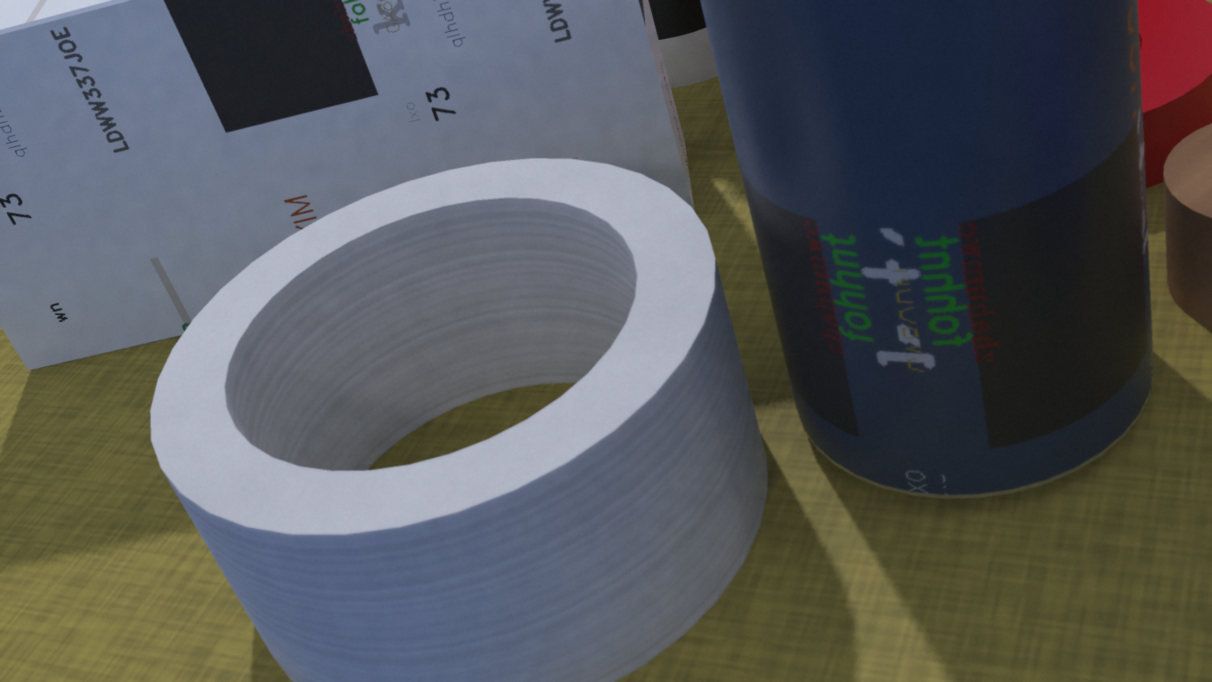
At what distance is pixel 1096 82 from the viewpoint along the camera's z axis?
8.56 inches

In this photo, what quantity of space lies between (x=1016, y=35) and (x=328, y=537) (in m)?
0.124

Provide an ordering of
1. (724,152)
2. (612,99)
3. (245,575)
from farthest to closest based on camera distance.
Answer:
(724,152)
(612,99)
(245,575)

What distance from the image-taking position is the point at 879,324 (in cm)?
23.9

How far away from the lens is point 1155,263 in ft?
0.987

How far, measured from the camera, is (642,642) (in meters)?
0.250

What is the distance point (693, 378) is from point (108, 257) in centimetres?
18.0

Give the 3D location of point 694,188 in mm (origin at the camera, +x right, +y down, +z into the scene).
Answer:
(22, -38, 367)

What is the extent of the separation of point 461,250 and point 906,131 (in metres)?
0.113

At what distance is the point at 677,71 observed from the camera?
407mm

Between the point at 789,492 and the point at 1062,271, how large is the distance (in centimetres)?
7.0

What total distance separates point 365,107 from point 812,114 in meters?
0.145

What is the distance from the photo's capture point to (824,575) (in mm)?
258

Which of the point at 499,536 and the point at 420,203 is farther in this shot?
the point at 420,203

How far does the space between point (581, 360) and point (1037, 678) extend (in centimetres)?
11.9

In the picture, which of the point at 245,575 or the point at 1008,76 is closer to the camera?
the point at 1008,76

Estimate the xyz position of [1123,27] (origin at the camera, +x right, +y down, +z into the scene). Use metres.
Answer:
(0.076, -0.046, 0.219)

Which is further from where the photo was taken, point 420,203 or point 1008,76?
point 420,203

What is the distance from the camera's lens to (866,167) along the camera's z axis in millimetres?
220

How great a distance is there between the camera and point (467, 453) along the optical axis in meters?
0.232

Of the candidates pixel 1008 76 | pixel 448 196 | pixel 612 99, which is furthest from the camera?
pixel 612 99

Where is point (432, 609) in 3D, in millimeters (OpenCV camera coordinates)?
(-27, 42, 234)

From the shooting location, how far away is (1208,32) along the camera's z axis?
1.074 feet
